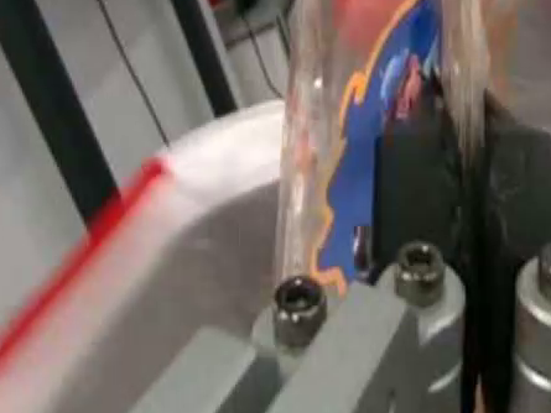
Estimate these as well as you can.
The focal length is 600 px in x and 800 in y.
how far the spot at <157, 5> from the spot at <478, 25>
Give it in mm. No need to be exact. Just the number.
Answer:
1213
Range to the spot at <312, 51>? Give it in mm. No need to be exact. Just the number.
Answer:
159
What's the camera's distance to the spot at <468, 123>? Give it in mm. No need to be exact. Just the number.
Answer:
118
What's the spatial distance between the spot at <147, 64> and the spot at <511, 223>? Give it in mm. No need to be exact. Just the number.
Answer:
1157
